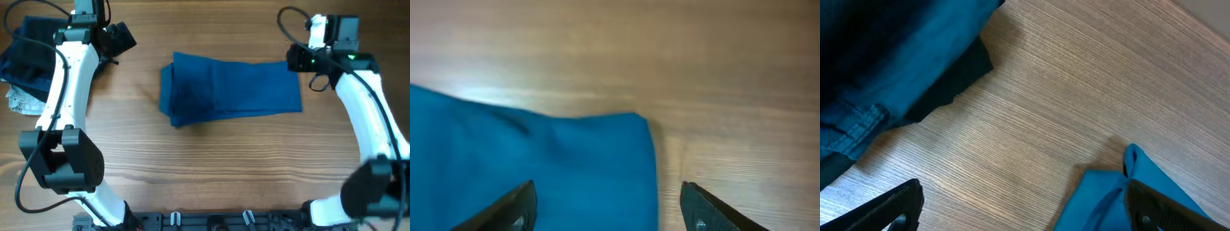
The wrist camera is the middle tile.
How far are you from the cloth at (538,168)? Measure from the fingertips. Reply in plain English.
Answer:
The fingertips are 7.6 in from the cloth at (538,168).
